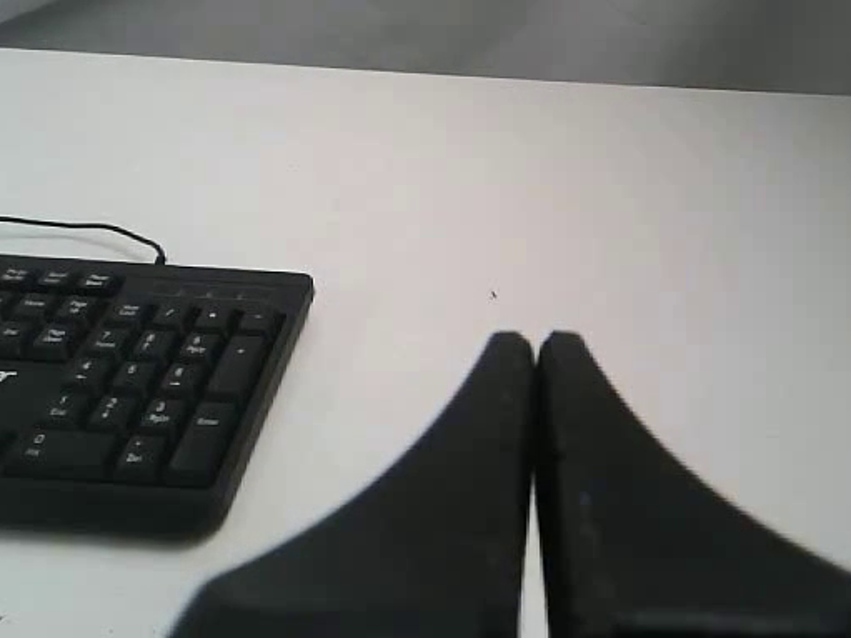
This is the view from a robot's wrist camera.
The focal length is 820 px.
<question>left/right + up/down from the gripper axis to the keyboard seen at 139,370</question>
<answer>158 millimeters left, 109 millimeters down.</answer>
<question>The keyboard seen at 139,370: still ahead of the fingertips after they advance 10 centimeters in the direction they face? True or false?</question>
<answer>True.</answer>
